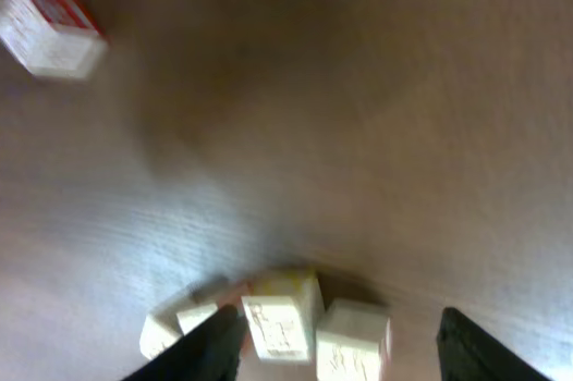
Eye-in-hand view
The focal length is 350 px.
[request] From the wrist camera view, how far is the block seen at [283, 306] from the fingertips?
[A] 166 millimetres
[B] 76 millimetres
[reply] [B]
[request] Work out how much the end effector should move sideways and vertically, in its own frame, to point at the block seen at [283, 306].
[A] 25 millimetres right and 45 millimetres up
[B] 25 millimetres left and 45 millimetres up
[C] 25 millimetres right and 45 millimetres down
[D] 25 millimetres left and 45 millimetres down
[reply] [D]
